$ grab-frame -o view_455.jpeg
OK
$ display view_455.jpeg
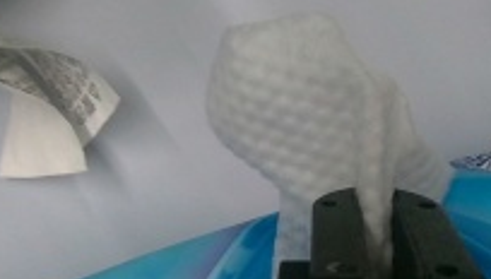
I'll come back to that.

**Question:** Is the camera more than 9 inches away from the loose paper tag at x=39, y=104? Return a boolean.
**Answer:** false

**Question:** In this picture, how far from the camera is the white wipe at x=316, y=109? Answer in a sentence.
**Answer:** The distance from the camera to the white wipe at x=316, y=109 is 4.2 inches.

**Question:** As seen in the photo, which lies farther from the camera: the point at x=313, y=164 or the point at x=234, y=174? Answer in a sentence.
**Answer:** Checking the point at x=313, y=164 against the point at x=234, y=174, the farther from the camera turns out to be the point at x=234, y=174.

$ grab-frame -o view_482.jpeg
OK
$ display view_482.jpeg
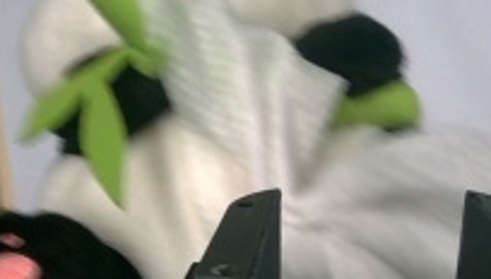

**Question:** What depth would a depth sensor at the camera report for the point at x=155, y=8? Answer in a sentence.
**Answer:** The image puts the point at x=155, y=8 at a depth of 6.3 inches.

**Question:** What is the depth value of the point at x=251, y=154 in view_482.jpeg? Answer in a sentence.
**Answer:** Seen from the camera, the point at x=251, y=154 in view_482.jpeg lies at a depth of 5.8 inches.

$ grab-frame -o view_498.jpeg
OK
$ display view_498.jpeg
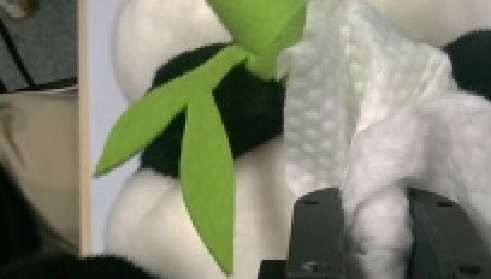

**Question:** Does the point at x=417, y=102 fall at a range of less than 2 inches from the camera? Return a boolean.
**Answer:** false

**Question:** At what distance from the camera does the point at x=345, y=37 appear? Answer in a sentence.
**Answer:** The distance from the camera to the point at x=345, y=37 is 4.1 inches.

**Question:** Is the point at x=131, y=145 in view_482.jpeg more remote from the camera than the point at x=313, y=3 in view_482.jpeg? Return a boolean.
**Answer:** false

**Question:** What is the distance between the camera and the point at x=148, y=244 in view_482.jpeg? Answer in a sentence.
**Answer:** The range from the camera to the point at x=148, y=244 in view_482.jpeg is 5.6 inches.

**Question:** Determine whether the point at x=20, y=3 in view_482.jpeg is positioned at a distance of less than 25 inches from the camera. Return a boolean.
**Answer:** true

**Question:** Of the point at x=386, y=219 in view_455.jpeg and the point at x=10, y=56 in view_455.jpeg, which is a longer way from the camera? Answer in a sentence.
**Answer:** Comparing the point at x=386, y=219 in view_455.jpeg with the point at x=10, y=56 in view_455.jpeg, the object at greater depth is the point at x=10, y=56 in view_455.jpeg.

